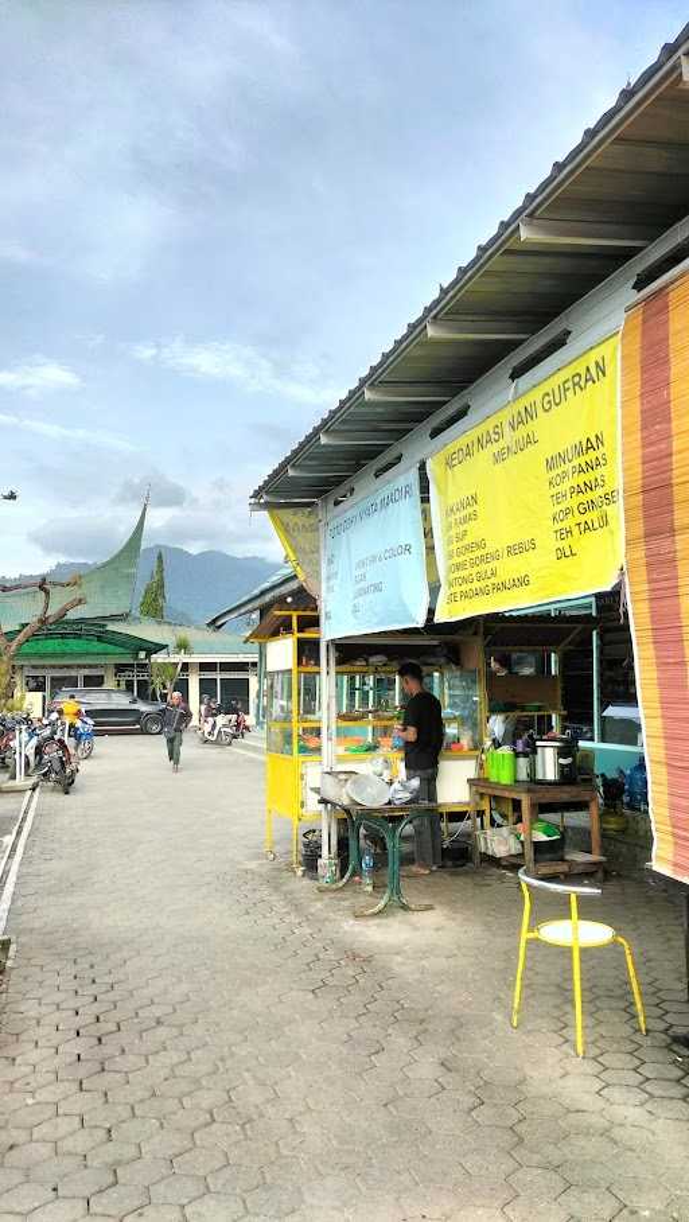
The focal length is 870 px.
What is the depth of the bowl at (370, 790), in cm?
686.7
